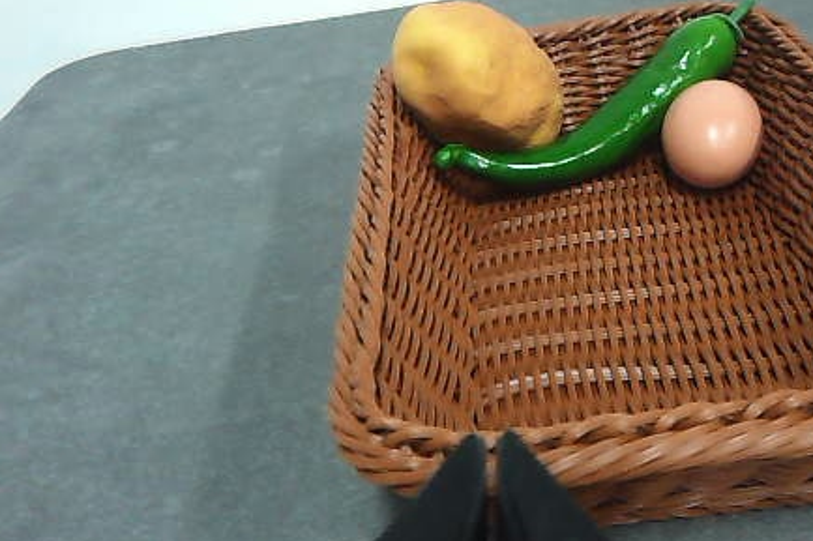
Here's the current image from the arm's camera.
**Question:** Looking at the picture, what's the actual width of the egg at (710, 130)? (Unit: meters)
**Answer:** around 0.043 meters

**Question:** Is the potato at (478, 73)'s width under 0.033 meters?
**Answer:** no

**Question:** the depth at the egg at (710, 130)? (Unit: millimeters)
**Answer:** around 361 millimeters

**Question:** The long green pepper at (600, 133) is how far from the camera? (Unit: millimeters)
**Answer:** around 392 millimeters

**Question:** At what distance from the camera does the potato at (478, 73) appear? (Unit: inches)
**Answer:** around 14.0 inches

